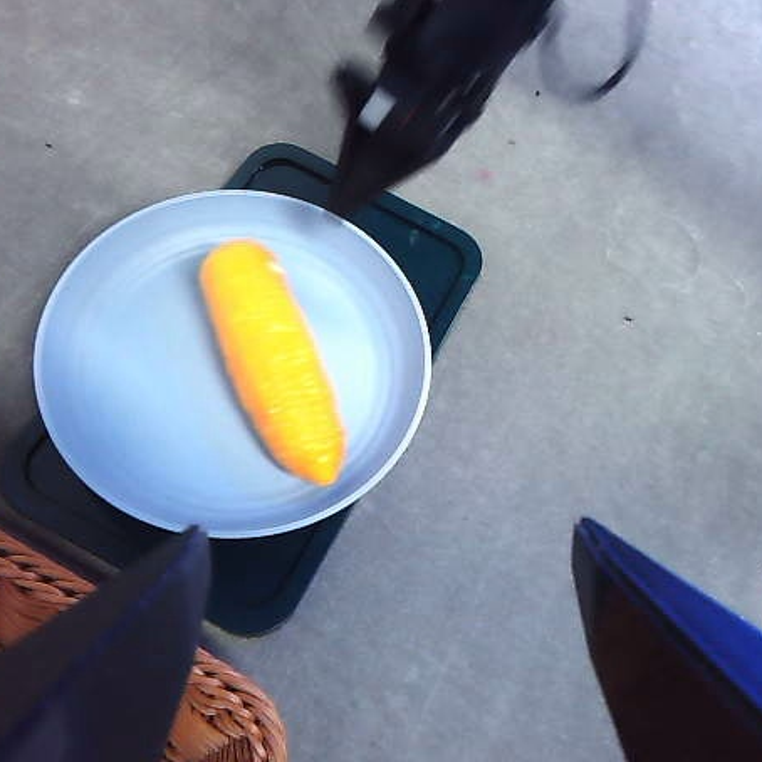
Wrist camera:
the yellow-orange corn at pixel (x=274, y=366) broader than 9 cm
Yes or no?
no

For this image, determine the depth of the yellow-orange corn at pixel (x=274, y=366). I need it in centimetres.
40.0

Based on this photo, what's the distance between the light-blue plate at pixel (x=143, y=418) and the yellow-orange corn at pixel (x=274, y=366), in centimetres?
7.6

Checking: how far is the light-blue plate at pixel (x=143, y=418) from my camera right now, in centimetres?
40.8

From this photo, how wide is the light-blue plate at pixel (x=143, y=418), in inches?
8.1

